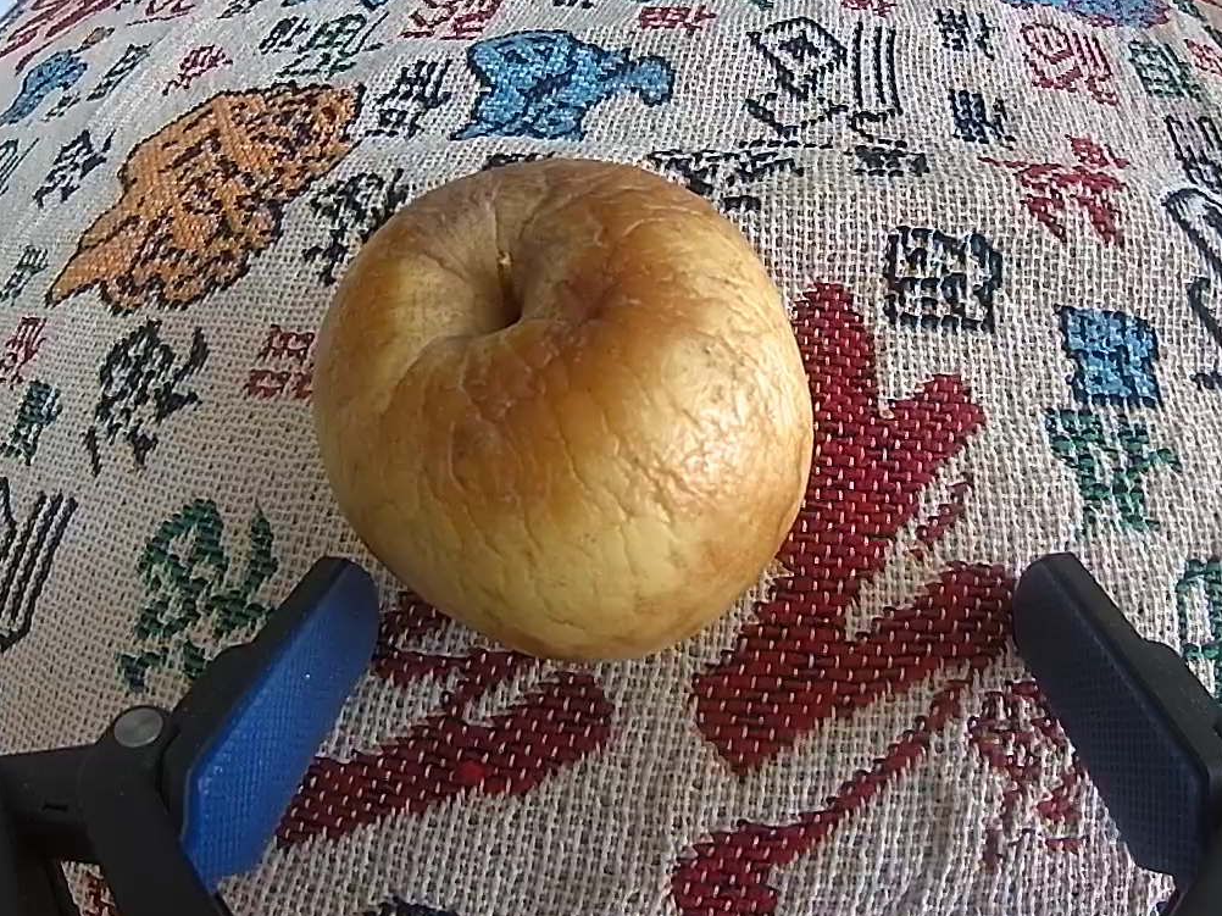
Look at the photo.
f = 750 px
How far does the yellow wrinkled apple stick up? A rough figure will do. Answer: 5 cm.
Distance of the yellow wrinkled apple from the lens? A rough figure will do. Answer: 7 cm.
